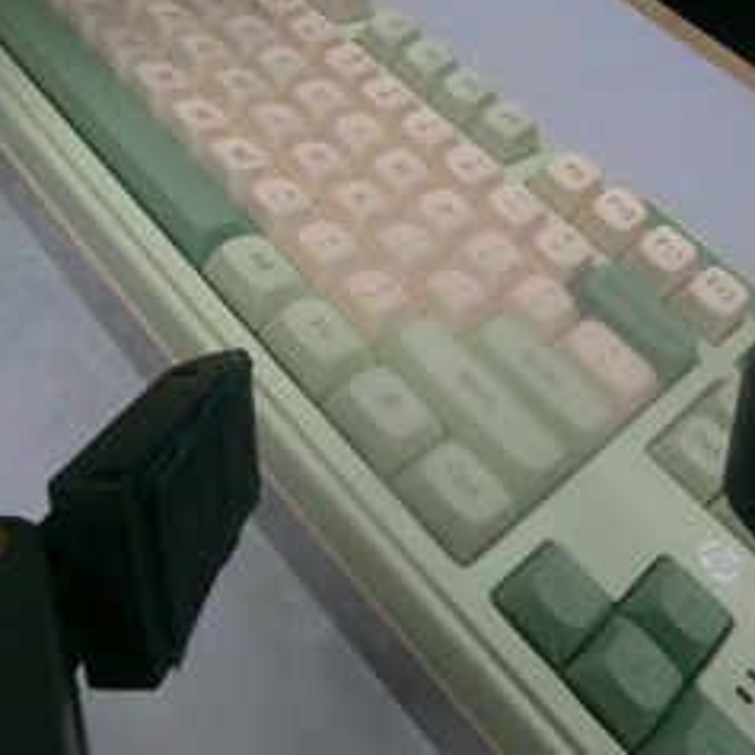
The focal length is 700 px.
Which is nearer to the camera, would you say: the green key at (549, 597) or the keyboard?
The green key is closer.
